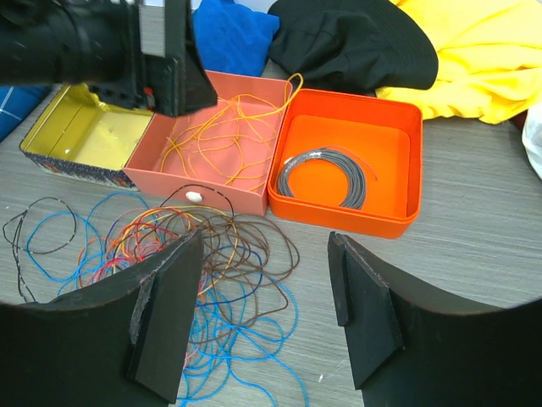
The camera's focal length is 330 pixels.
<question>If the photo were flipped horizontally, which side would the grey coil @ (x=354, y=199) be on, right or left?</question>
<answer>left</answer>
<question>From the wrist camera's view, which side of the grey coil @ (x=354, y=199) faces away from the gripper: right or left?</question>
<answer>right</answer>
